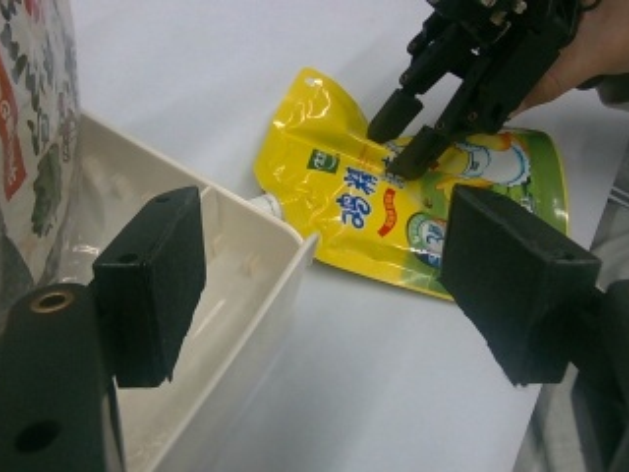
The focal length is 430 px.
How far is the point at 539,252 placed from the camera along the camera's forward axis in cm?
7.9

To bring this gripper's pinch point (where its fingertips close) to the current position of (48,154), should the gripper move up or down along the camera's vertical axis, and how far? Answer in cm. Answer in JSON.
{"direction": "up", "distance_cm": 2.6}

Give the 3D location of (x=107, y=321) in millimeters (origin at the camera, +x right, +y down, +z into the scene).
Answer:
(-38, 16, 76)

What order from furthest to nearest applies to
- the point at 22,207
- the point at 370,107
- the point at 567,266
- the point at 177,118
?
the point at 370,107, the point at 177,118, the point at 22,207, the point at 567,266

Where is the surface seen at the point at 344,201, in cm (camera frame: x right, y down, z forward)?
(1.8, -2.1, 26.4)

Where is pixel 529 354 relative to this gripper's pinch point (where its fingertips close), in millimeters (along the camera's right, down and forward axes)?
(41, 27, -25)

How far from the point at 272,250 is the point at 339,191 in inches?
2.70

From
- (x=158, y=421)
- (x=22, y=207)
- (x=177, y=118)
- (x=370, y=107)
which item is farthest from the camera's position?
(x=370, y=107)

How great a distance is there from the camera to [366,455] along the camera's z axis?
20.1 cm

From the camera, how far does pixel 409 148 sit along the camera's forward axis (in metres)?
0.275

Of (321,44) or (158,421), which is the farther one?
(321,44)

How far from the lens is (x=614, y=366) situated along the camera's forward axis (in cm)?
6.5

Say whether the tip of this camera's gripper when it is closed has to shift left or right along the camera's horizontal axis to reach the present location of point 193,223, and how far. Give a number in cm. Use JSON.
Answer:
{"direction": "left", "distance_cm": 2.9}

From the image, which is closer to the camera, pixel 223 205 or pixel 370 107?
pixel 223 205

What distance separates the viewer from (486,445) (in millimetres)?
211

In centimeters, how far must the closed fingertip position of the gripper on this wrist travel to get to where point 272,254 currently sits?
12.1

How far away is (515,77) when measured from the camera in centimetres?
23.1

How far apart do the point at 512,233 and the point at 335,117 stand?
0.780ft

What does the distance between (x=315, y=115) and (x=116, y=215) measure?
0.151 m

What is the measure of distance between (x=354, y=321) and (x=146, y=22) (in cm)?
34.0

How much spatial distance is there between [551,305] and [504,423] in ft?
0.558

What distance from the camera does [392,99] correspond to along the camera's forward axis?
299mm

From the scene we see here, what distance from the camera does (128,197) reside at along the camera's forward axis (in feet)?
0.863

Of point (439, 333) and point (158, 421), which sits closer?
point (158, 421)

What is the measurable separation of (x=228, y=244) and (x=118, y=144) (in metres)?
0.085

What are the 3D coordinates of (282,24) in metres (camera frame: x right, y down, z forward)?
(-0.032, -0.206, 0.413)

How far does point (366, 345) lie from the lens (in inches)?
9.17
